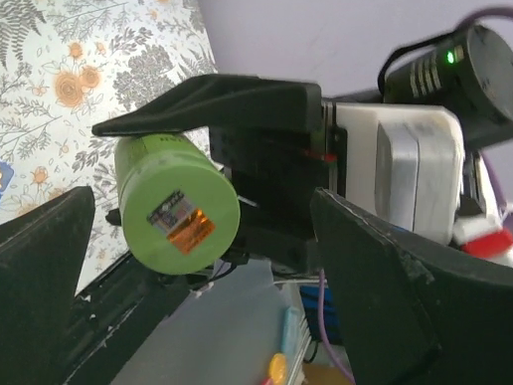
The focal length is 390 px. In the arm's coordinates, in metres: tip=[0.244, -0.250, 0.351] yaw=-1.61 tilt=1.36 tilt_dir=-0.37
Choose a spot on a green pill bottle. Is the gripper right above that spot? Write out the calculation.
Green pill bottle: at (179, 208)
Spot straight below the gripper: (176, 199)
Error right in the image ≈ 0.003 m
Error up in the image ≈ -0.003 m
Image right, in the arm's axes = (cos(yaw), sin(yaw)) = (cos(-1.61), sin(-1.61)) = (-0.039, -0.999)
Image up, in the arm's axes = (-sin(yaw), cos(yaw)) = (0.999, -0.039)
Move = error right * image right + error up * image up = 0.003 * (-0.039, -0.999) + (-0.003) * (0.999, -0.039) = (-0.003, -0.003) m
Target = tip + move = (0.244, -0.250) + (-0.003, -0.003) = (0.241, -0.253) m
Distance to move = sqrt((-0.003)^2 + (-0.003)^2) = 0.004 m
Lined up (within 0.02 m)? 0.004 < 0.02, so yes
